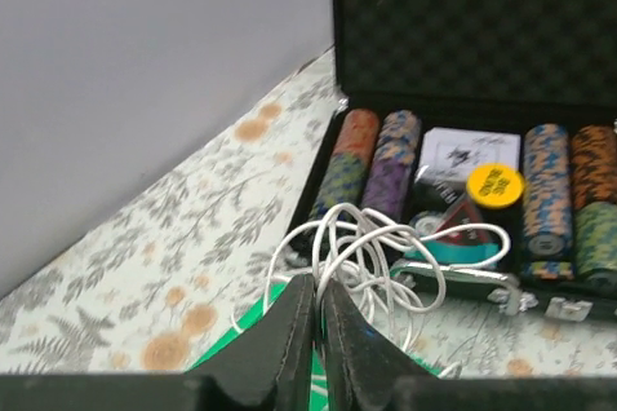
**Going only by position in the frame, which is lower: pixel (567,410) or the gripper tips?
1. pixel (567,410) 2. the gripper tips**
1

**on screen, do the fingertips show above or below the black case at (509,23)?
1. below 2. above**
1

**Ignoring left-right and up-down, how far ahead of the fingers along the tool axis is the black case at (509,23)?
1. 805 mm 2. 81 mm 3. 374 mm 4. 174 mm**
3

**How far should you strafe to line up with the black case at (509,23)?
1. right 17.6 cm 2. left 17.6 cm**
1

